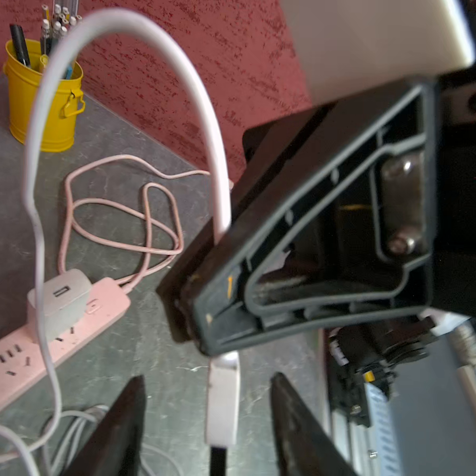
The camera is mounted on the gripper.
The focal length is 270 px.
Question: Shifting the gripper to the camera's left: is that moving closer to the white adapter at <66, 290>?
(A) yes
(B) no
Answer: (A)

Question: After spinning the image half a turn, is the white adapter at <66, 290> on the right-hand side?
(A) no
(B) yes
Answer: (B)

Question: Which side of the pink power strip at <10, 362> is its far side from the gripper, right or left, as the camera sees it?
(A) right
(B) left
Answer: (B)

